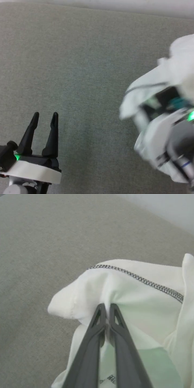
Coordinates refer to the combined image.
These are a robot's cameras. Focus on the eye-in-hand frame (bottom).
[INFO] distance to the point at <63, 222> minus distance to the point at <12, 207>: -4.6 cm
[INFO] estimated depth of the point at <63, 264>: 23.6 cm
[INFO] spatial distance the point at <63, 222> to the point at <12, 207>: 15.6 cm
